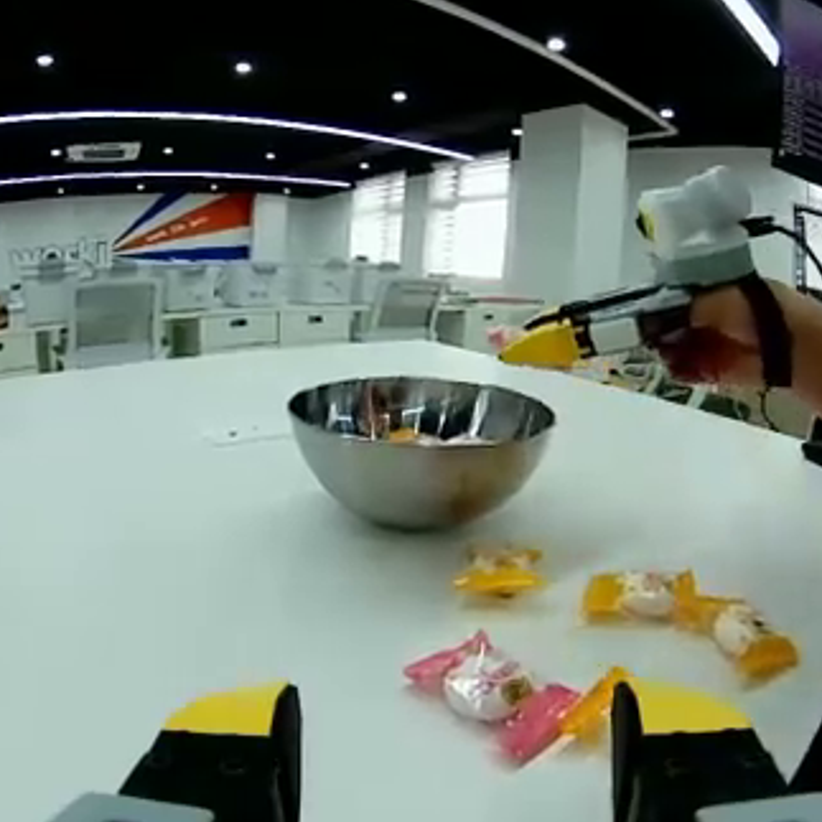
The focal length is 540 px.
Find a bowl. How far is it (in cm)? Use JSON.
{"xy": [416, 454], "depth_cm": 31.2}
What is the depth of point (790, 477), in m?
0.56
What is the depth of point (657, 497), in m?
0.49
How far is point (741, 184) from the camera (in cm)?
28.7
